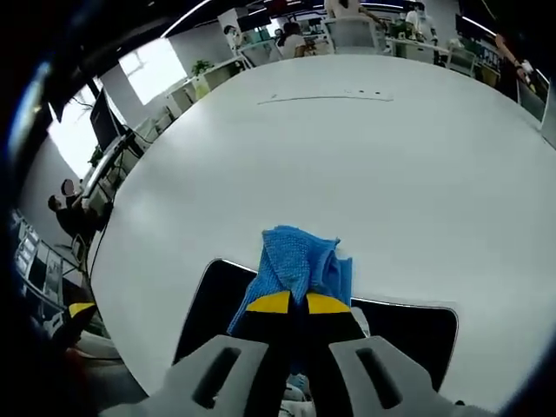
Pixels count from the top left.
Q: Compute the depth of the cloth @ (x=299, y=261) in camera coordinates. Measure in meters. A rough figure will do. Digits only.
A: 0.11
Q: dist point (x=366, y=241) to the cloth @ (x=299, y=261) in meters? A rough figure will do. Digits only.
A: 0.07
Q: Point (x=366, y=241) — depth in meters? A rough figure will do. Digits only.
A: 0.15
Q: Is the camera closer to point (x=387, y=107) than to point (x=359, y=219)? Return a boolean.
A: False
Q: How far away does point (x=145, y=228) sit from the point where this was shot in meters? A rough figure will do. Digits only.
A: 0.25
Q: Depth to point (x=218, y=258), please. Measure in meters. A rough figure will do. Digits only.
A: 0.17
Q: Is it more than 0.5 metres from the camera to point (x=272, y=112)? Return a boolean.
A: False
